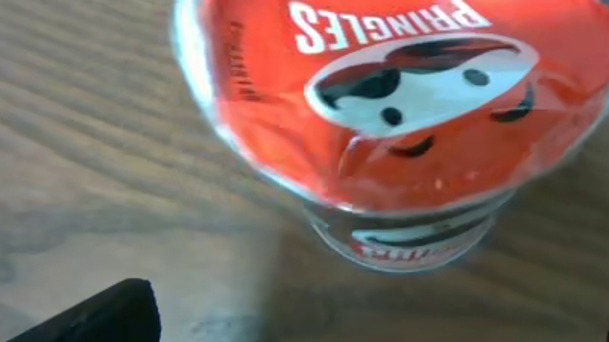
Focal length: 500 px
From the viewpoint of this photo, pixel <397, 140> is 6.2cm away.
In this photo, of pixel <129, 184> and the can at <407, 60>, the more distant one is pixel <129, 184>.
In the comparison between pixel <383, 8> and pixel <46, 221>, the closer to the camera is pixel <383, 8>.
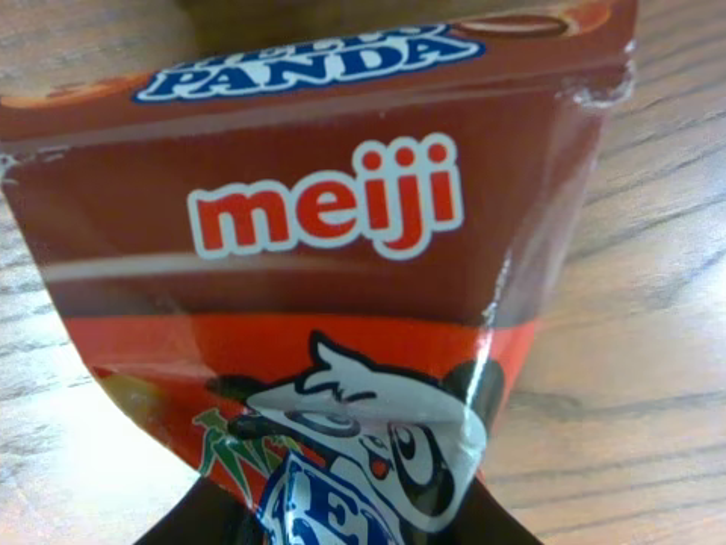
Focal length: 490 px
From the viewpoint of this photo, pixel <353, 495> is 6.1cm away.
In this photo, of pixel <2, 358> and the Hello Panda pouch at <310, 256>, the more distant one is pixel <2, 358>.
In the comparison between pixel <331, 494> and pixel <32, 268>, the closer to the camera is pixel <331, 494>.
